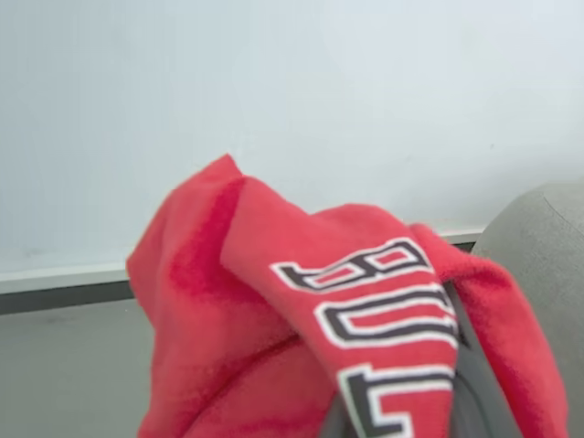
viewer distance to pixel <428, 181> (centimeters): 76.1
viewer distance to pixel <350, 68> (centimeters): 60.1
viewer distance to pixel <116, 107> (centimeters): 56.6
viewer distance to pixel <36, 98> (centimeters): 54.0
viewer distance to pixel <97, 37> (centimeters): 51.9
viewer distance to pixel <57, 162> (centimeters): 58.6
